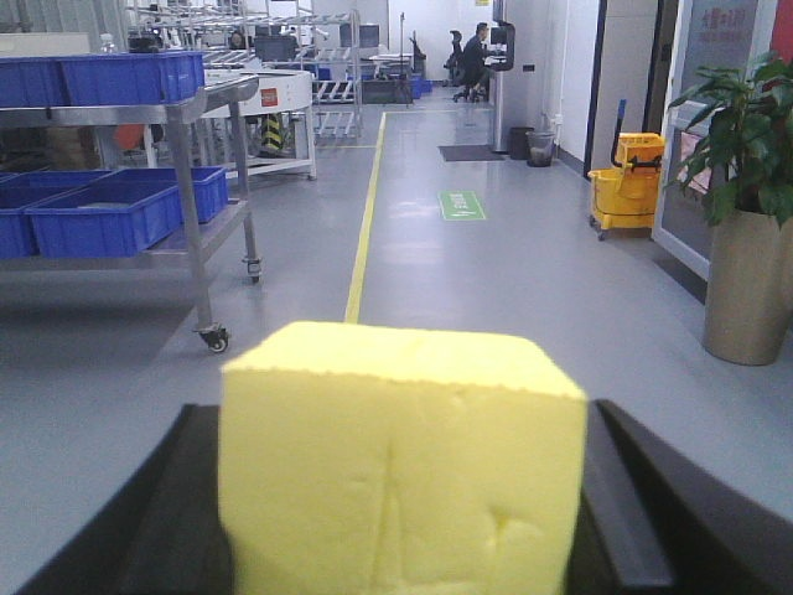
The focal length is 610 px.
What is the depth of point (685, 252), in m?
2.73
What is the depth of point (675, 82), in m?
2.79
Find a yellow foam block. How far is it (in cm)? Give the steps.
Location: (404, 465)
Edge pixels: (218, 458), (582, 458)
Size in the image = 582 - 218 = 364 px
Physical size ≈ 5.3 cm
Depth = focal length · physical size / size in the image = 610 · 5.3 / 364 = 8.9 cm
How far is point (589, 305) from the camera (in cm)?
251.2
